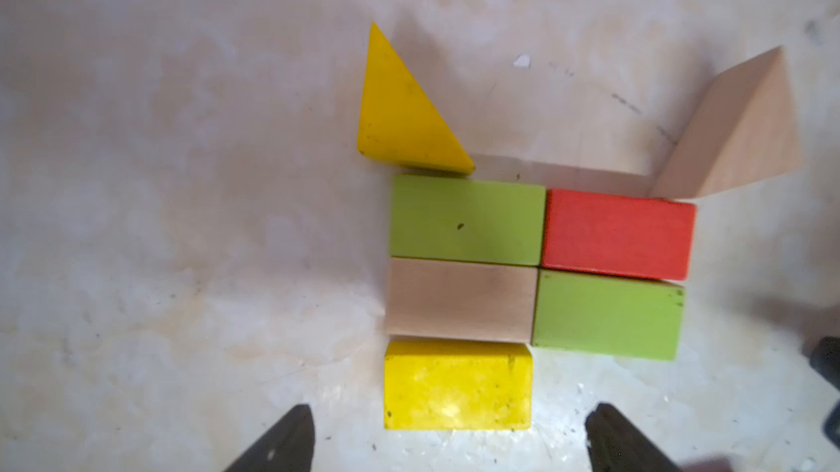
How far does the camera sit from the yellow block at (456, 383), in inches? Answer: 5.3in.
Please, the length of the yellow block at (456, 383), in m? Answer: 0.060m.
